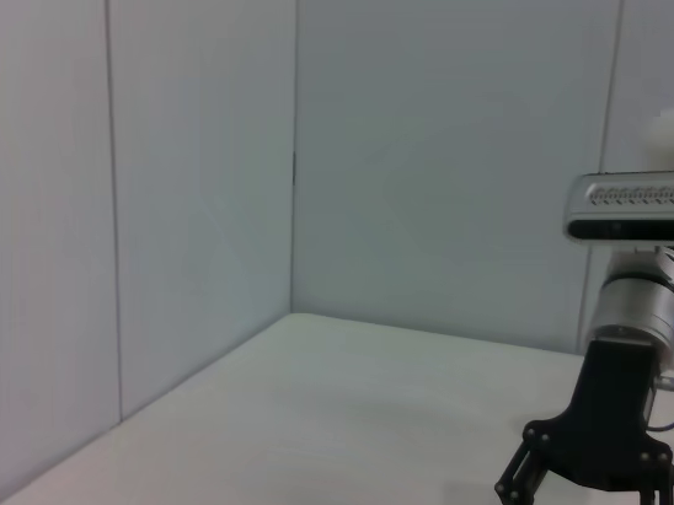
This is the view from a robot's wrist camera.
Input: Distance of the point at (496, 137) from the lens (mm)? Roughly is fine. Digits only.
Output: 912
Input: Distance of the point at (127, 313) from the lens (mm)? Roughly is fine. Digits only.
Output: 698
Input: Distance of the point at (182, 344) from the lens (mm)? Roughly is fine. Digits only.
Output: 798
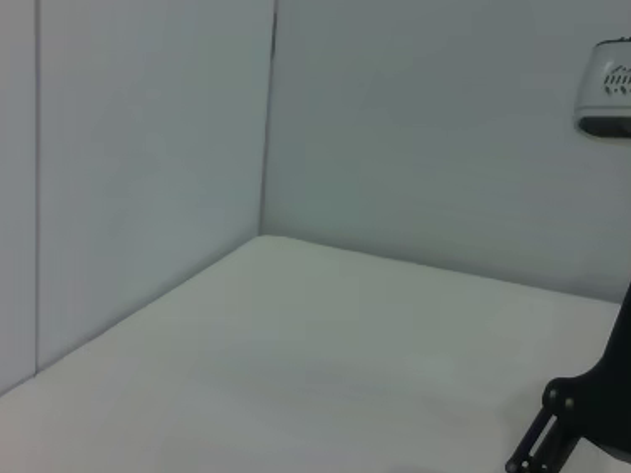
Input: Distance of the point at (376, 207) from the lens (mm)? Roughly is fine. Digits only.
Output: 1008
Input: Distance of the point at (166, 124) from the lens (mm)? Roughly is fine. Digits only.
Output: 816
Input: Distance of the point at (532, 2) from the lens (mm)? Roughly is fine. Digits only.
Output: 901
